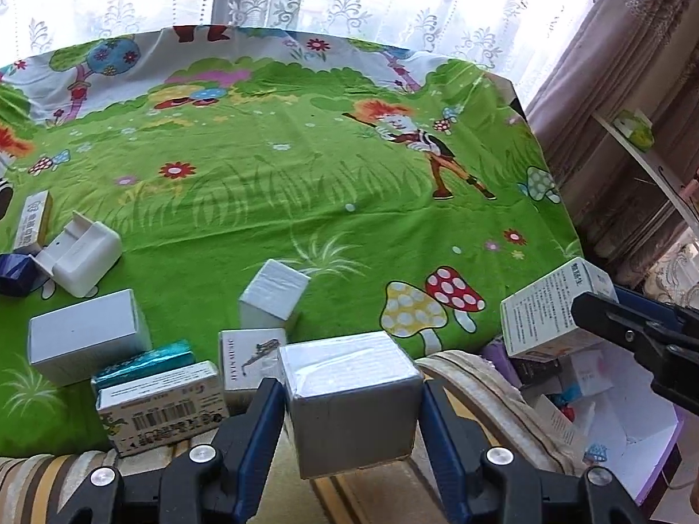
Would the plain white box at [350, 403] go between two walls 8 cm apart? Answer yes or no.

Yes

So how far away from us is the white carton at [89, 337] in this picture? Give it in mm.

Looks like 175 mm.

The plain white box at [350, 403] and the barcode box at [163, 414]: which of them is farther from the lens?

The farther one is the barcode box.

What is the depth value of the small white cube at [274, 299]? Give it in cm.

Somewhere near 22.4 cm.

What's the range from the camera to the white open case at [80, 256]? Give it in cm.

22.0 cm.

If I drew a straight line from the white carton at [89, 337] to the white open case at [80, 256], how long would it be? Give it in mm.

Just about 89 mm.

